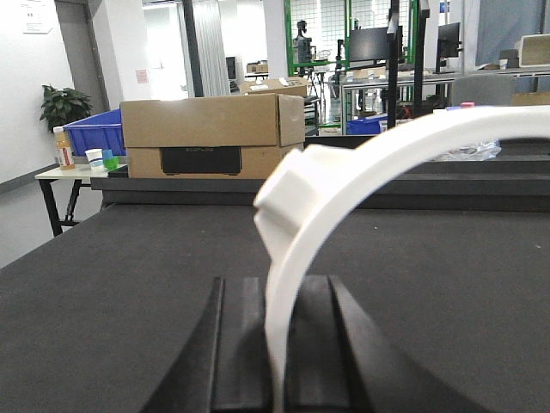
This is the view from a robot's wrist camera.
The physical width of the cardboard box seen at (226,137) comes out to 21 cm.
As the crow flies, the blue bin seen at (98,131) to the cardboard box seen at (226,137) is 97 cm.
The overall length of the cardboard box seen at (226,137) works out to 50 cm.
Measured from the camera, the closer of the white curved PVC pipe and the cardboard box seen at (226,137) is the white curved PVC pipe.
